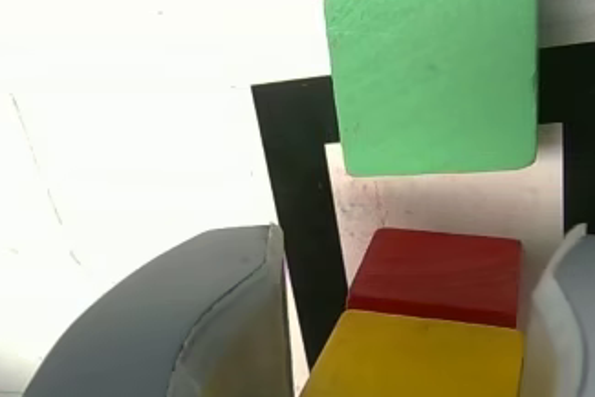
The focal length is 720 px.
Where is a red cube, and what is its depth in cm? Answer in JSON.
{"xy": [434, 275], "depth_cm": 17.9}
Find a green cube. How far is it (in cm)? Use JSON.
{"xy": [434, 32], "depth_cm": 13.7}
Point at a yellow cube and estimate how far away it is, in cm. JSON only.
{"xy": [431, 385], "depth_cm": 14.1}
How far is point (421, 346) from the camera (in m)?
0.15
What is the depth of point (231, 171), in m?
0.21
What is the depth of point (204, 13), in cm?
19.0
